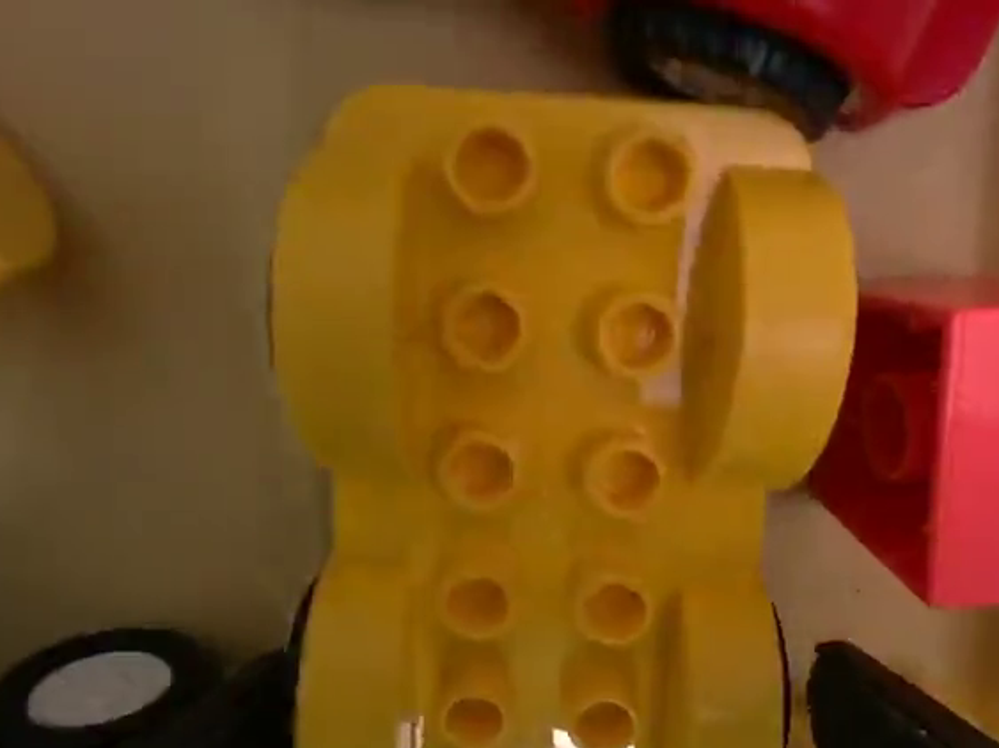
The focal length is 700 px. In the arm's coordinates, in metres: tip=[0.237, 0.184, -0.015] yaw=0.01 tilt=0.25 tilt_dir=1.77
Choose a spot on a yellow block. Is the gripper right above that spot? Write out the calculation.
Yellow block: at (552, 380)
Going straight down, the gripper lands at: (558, 683)
Error right in the picture ≈ 0.000 m
Error up in the picture ≈ 0.044 m
Picture right, in the arm's axes = (cos(yaw), sin(yaw)) = (cos(0.01), sin(0.01)) = (1.000, 0.010)
Picture up, in the arm's axes = (-sin(yaw), cos(yaw)) = (-0.010, 1.000)
Move = error right * picture right + error up * picture up = 0.000 * (1.000, 0.010) + 0.044 * (-0.010, 1.000) = (0.000, 0.044) m
Goal = tip + move = (0.237, 0.184) + (0.000, 0.044) = (0.237, 0.228) m
Length of the move = sqrt(0.000^2 + 0.044^2) = 0.044 m
Lined up (within 0.02 m)? 0.044 >= 0.02, so no
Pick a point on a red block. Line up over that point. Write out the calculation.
Red block: at (962, 465)
Going straight down, the gripper lands at: (558, 683)
Error right in the picture ≈ 0.041 m
Error up in the picture ≈ 0.036 m
Picture right, in the arm's axes = (cos(yaw), sin(yaw)) = (cos(0.01), sin(0.01)) = (1.000, 0.010)
Picture up, in the arm's axes = (-sin(yaw), cos(yaw)) = (-0.010, 1.000)
Move = error right * picture right + error up * picture up = 0.041 * (1.000, 0.010) + 0.036 * (-0.010, 1.000) = (0.041, 0.036) m
Goal = tip + move = (0.237, 0.184) + (0.041, 0.036) = (0.278, 0.220) m
Length of the move = sqrt(0.041^2 + 0.036^2) = 0.055 m
Lined up before the move (within 0.02 m)? 0.055 >= 0.02, so no
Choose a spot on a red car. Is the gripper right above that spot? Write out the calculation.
Red car: at (825, 62)
Going straight down, the gripper lands at: (558, 683)
Error right in the picture ≈ 0.028 m
Error up in the picture ≈ 0.075 m
Picture right, in the arm's axes = (cos(yaw), sin(yaw)) = (cos(0.01), sin(0.01)) = (1.000, 0.010)
Picture up, in the arm's axes = (-sin(yaw), cos(yaw)) = (-0.010, 1.000)
Move = error right * picture right + error up * picture up = 0.028 * (1.000, 0.010) + 0.075 * (-0.010, 1.000) = (0.027, 0.075) m
Goal = tip + move = (0.237, 0.184) + (0.027, 0.075) = (0.264, 0.259) m
Length of the move = sqrt(0.027^2 + 0.075^2) = 0.080 m
Lined up (within 0.02 m)? 0.080 >= 0.02, so no
